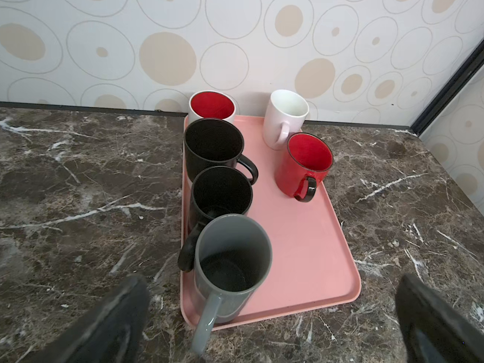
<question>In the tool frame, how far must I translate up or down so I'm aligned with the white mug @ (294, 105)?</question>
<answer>Down: 71 millimetres</answer>
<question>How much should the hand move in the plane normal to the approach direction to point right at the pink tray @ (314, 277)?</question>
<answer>Right: 71 millimetres, down: 250 millimetres</answer>
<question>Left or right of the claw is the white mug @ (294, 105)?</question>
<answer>Right</answer>
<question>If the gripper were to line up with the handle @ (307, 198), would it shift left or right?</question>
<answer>Right</answer>
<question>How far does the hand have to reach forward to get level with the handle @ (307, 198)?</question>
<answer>~270 millimetres</answer>
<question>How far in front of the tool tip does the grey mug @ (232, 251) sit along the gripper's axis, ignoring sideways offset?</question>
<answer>~182 millimetres</answer>
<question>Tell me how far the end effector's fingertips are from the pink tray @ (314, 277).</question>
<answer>~326 millimetres</answer>
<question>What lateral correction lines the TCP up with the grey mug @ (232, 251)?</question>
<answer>Left: 48 millimetres</answer>
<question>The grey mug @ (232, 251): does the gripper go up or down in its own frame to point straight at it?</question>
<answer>Down</answer>
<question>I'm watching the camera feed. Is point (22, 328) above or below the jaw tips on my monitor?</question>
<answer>Below</answer>
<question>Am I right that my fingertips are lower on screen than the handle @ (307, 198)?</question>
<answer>Yes</answer>
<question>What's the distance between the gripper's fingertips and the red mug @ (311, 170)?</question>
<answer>~320 millimetres</answer>
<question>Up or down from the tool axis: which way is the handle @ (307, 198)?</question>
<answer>Down</answer>
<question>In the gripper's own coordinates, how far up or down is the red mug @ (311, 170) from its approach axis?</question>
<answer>Down: 125 millimetres</answer>
